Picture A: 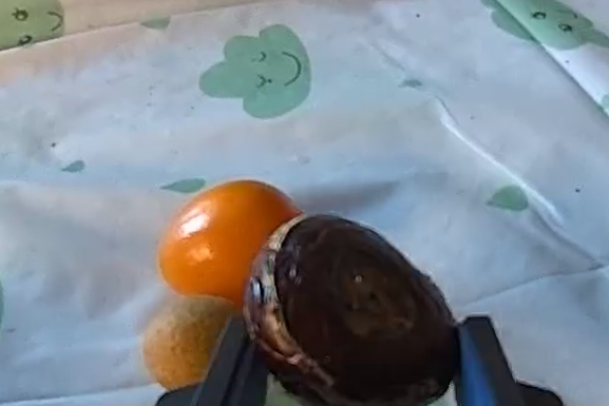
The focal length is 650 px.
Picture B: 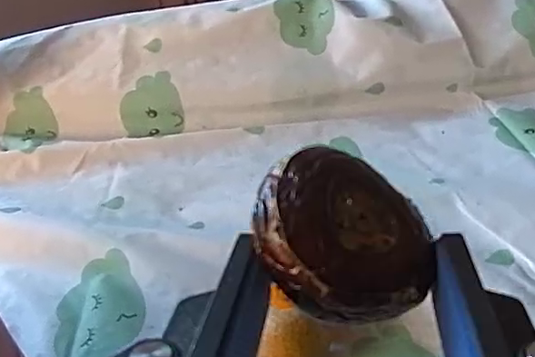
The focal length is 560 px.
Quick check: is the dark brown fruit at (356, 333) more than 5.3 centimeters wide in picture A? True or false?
False.
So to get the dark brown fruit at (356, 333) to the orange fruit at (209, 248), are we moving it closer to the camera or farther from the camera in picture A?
Farther.
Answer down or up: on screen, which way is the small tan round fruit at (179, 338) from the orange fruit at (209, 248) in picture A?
Down.
